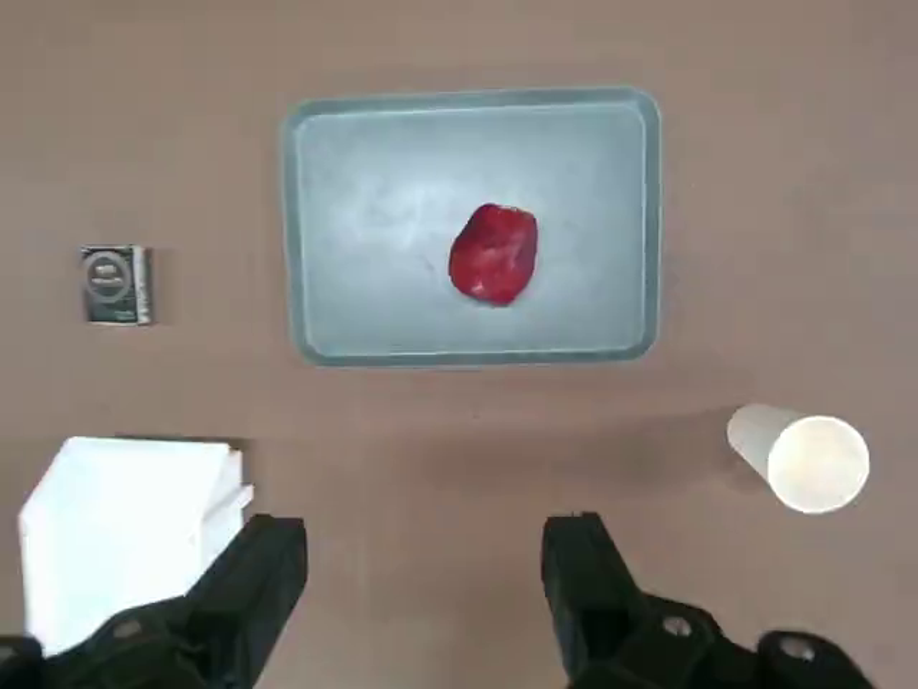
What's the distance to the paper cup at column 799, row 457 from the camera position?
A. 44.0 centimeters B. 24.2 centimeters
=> A.
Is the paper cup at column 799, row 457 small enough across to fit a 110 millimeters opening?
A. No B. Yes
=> B.
